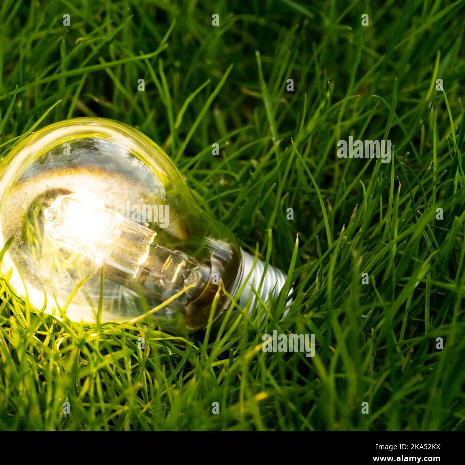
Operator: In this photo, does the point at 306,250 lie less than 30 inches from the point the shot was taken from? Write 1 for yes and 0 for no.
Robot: 1
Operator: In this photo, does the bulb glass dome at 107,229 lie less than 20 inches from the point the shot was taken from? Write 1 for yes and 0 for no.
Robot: 1
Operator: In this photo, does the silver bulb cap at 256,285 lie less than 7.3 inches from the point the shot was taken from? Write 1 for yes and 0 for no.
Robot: 0
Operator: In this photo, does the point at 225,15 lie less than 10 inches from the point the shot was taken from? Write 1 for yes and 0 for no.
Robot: 0
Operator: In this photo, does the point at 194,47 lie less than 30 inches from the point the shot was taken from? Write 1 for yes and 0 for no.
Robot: 1
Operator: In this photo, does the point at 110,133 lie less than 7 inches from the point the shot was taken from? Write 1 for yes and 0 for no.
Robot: 0
